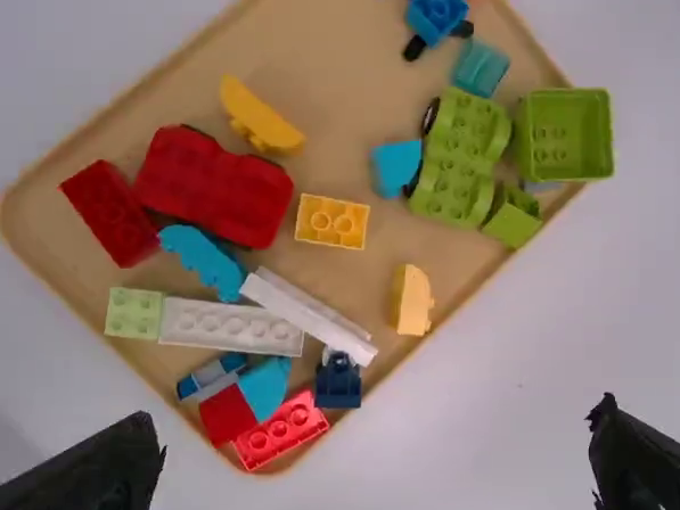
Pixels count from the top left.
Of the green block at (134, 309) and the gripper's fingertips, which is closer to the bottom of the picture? The gripper's fingertips are nearer the bottom of the picture than the green block at (134, 309).
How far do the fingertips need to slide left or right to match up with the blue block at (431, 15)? 4.0 centimeters to the right, approximately.
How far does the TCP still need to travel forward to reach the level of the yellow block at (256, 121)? Close to 23.0 centimeters.
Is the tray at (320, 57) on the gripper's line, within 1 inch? no
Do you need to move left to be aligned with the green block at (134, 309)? yes
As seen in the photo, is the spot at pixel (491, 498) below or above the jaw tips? In the photo, the spot at pixel (491, 498) is below the jaw tips.
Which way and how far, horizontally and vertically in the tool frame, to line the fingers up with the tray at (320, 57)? Shift 4.0 centimeters to the left and 7.2 centimeters up.
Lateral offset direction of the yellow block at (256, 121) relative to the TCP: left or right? Hmm, left.
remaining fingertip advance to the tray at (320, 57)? 28.9 centimeters forward.
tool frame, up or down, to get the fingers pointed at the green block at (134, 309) The gripper should go down.
